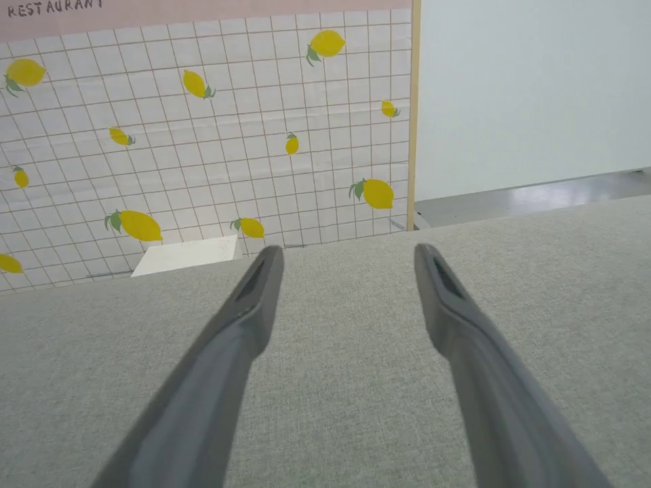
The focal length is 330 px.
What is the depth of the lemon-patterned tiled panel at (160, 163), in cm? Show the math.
Actual size: about 47.9 cm
Endpoints: (143, 26), (171, 242)
Size in pixels = sqrt((171 - 143)^2 + (242 - 26)^2) = 218 px
Depth = focal length * actual size / size in pixels = 330 * 47.9 / 218 = 72.5 cm
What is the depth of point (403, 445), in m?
0.164
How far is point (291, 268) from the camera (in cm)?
32.7
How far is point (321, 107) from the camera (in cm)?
76.0
